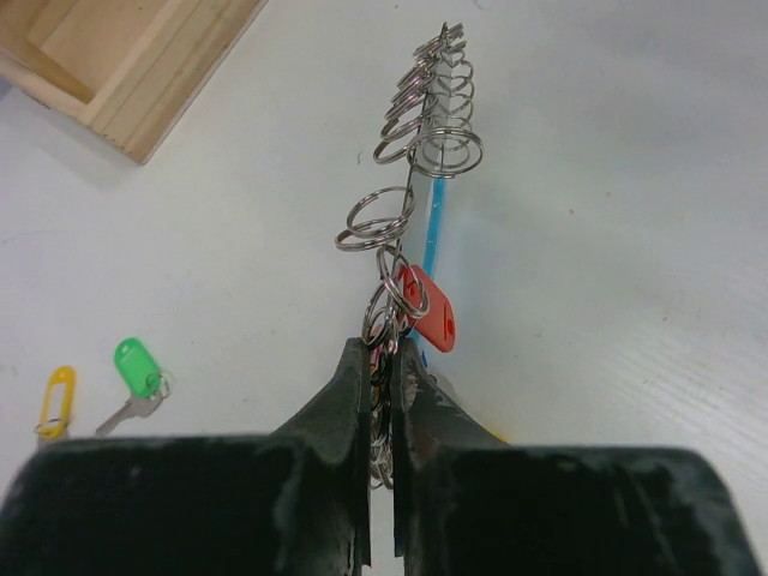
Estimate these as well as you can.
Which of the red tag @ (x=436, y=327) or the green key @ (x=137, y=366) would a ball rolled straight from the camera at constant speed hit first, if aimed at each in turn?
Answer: the red tag
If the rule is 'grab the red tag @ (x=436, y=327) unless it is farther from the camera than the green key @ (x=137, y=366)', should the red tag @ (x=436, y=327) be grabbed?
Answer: yes
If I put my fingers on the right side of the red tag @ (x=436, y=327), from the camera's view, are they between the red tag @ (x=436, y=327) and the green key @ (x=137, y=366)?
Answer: no
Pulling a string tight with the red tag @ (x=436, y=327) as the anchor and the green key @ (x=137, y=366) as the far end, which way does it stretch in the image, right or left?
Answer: left
